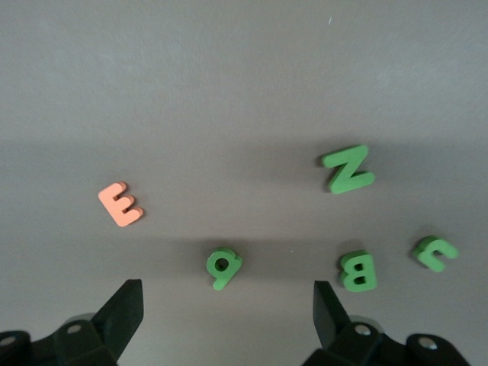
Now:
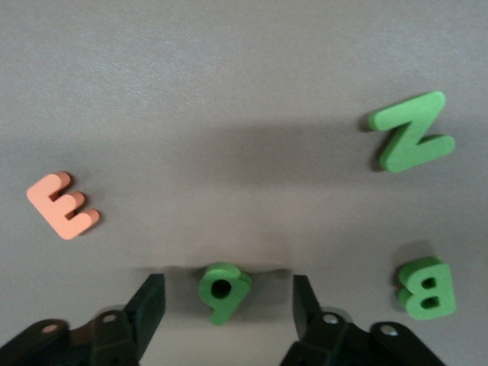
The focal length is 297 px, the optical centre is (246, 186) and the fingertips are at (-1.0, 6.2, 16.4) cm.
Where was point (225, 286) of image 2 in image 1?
[225, 263]
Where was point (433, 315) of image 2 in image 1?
[361, 289]
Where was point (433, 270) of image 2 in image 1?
[361, 258]
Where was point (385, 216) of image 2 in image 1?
[331, 222]
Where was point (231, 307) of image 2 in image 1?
[228, 277]
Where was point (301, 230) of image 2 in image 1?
[277, 228]
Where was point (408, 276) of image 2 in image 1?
[345, 262]
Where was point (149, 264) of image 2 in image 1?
[174, 245]
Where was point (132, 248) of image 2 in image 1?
[163, 234]
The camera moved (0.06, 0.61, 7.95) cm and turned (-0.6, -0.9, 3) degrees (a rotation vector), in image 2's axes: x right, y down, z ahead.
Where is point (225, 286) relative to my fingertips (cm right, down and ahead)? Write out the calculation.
Match in image 1: (225, 263)
Lens distortion: small, but the shift is too small to rely on once the turn is undone
Estimated depth ≈ 16.2 cm
Right of the camera = (x - centre x) * depth / focal length = (225 - 246) * 16.2 / 297 = -1.1 cm
Down from the camera = (y - centre y) * depth / focal length = (286 - 186) * 16.2 / 297 = 5.5 cm
From the fingertips = (right, down, depth) - fingertips = (-1.1, 5.5, 16.2) - (-1.0, 6.2, 16.4) = (-0.1, -0.7, -0.2) cm
Between the fingers? yes
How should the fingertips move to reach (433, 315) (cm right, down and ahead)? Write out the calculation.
Match in image 1: (361, 289)
Lens distortion: small
Corrected for the turn = (361, 289) rotated by (0.6, 0.9, -3) degrees = (371, 280)
Shift in x = 371 - 433 = -62 px
Pixels from centre = 371 - 246 = 125 px
Depth = (focal length * move right - pixels from centre * move ahead) / shift = (297 * 0.06 - 125 * 7.95) / (-62) = (17.82 - 993.75) / (-62) = -975.93 / (-62) = 15.7 cm
Right of the camera = (x - centre x) * depth / focal length = (433 - 246) * 15.7 / 297 = 9.9 cm
Down from the camera = (y - centre y) * depth / focal length = (315 - 186) * 15.7 / 297 = 6.8 cm
From the fingertips = (right, down, depth) - fingertips = (9.9, 6.8, 15.7) - (-1.0, 6.2, 16.4) = (10.9, 0.6, -0.7) cm
Between the fingers? no
